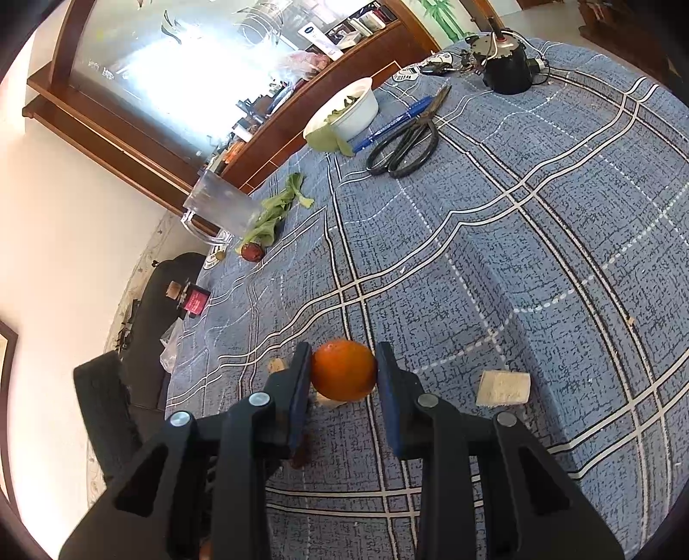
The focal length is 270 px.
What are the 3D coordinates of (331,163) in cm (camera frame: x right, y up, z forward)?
(-1.5, 18.5, 37.7)

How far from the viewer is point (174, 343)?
2.669 feet

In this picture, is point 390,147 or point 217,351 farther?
point 217,351

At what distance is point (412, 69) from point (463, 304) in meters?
0.461

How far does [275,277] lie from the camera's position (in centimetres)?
31.5

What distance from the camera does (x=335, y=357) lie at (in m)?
0.108

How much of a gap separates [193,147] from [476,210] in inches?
60.20

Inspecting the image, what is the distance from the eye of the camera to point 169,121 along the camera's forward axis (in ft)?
3.315

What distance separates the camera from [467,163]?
189 millimetres

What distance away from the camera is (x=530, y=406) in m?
0.092

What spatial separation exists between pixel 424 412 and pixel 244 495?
0.185 feet

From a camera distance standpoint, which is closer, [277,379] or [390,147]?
[277,379]

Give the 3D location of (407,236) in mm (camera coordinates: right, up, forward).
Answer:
(53, 38, 205)

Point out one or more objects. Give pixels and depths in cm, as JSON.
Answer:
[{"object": "orange", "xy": [343, 376], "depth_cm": 10.5}]

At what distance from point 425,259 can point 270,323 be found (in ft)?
0.592

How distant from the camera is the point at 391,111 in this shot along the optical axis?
0.328 metres

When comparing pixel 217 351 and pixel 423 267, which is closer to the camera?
pixel 423 267

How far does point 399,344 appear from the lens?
0.161m
